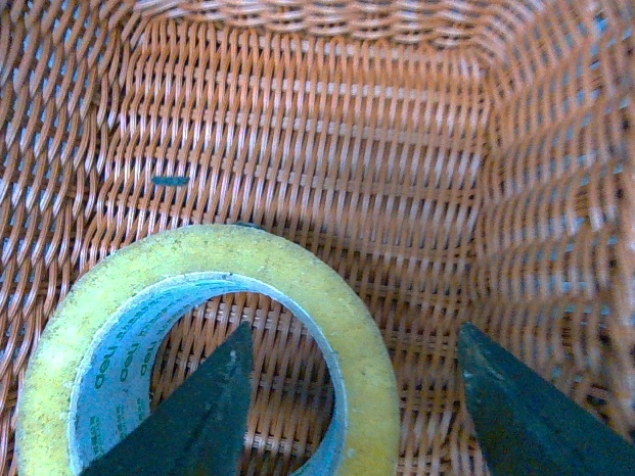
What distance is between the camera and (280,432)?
15.9 cm

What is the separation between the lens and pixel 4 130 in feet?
0.497

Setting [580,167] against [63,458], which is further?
[580,167]

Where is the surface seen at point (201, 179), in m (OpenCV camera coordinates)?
(-0.051, -0.026, 0.179)

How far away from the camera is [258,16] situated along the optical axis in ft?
0.630

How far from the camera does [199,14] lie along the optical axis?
0.194 m

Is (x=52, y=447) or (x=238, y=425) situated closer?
(x=238, y=425)

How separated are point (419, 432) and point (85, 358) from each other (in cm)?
12.1

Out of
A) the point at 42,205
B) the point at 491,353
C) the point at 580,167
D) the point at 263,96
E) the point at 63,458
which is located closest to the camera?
the point at 491,353

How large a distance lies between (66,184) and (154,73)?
0.066 metres

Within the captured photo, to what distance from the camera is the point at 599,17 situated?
0.142m

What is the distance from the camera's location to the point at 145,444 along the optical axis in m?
0.061

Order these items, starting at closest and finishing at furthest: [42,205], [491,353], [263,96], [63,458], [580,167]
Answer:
1. [491,353]
2. [63,458]
3. [580,167]
4. [42,205]
5. [263,96]

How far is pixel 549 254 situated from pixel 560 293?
1.4 cm

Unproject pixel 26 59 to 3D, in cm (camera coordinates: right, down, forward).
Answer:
(-11.3, -6.9, 15.7)

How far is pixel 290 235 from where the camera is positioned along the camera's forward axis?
0.567 feet

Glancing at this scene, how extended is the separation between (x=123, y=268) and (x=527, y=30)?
179mm

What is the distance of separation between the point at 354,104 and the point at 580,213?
0.102m

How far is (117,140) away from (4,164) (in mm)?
47

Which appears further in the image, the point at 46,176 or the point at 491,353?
the point at 46,176

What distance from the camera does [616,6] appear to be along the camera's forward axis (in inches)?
5.43

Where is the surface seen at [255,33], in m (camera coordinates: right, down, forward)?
(-0.030, -0.098, 0.193)

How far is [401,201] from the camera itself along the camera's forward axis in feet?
0.569
